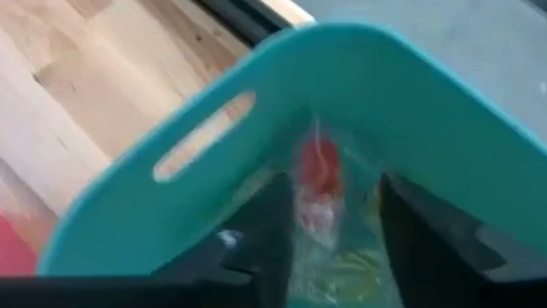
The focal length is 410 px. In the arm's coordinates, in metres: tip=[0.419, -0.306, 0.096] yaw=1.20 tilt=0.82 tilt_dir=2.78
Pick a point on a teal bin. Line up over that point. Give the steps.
Teal bin: at (435, 116)
Spot straight below the gripper: (332, 249)
Offset right in the image: about 0.038 m
Offset up in the image: about 0.042 m
Image right, in the arm's axes = (cos(yaw), sin(yaw)) = (cos(1.20), sin(1.20)) = (0.362, 0.932)
Image up, in the arm's axes = (-sin(yaw), cos(yaw)) = (-0.932, 0.362)
Move = offset right * image right + offset up * image up = 0.038 * (0.362, 0.932) + 0.042 * (-0.932, 0.362) = (-0.025, 0.051) m
New position = tip + move = (0.419, -0.306) + (-0.025, 0.051) = (0.394, -0.255) m
Length of the move = sqrt((-0.025)^2 + 0.051^2) = 0.057 m
Lined up before the move (within 0.02 m)? 0.057 >= 0.02, so no
